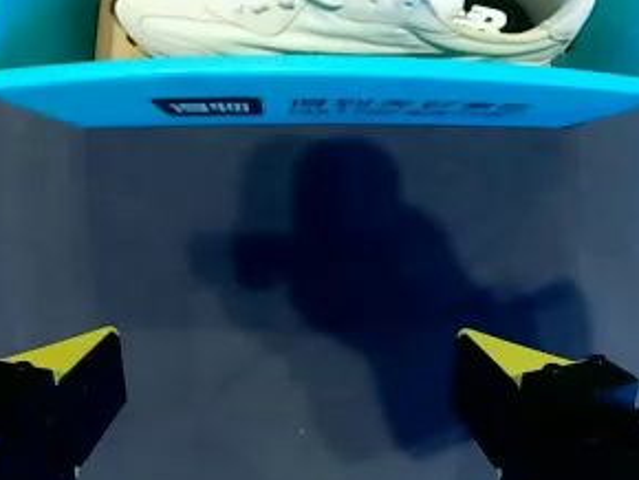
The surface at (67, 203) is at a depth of 11.9 in.
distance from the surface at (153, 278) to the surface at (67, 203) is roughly 3.3 in
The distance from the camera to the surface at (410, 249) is 12.9 in.
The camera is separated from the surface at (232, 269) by 12.5 in.
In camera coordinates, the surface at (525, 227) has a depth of 13.2 in.
